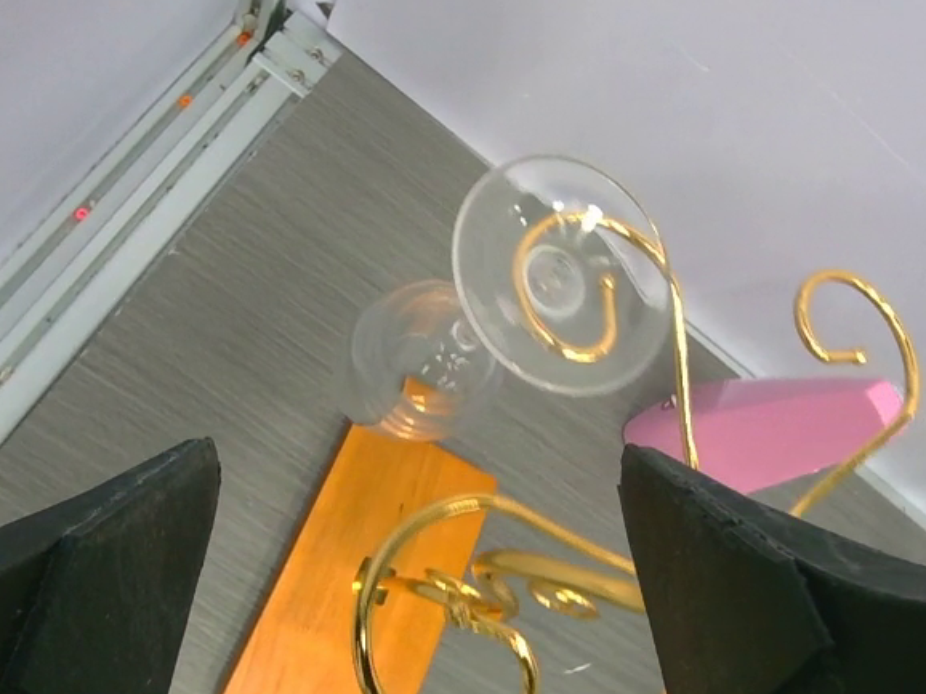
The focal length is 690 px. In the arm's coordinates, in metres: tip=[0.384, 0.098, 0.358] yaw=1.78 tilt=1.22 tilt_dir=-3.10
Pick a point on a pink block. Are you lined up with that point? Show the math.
Pink block: at (781, 428)
Where the gripper would land, going straight down: (201, 549)
Gap right in the picture ≈ 0.373 m
Gap up in the picture ≈ 0.087 m
Picture right, in the arm's axes = (cos(yaw), sin(yaw)) = (cos(1.78), sin(1.78)) = (-0.208, 0.978)
Picture up, in the arm's axes = (-sin(yaw), cos(yaw)) = (-0.978, -0.208)
Move = gap right · picture right + gap up · picture up = 0.373 · (-0.208, 0.978) + 0.087 · (-0.978, -0.208) = (-0.163, 0.347) m
New position = tip + move = (0.384, 0.098) + (-0.163, 0.347) = (0.221, 0.445) m
Length of the move = √((-0.163)² + 0.347²) = 0.383 m
Lined up (within 0.02 m)? 0.383 ≥ 0.02, so no
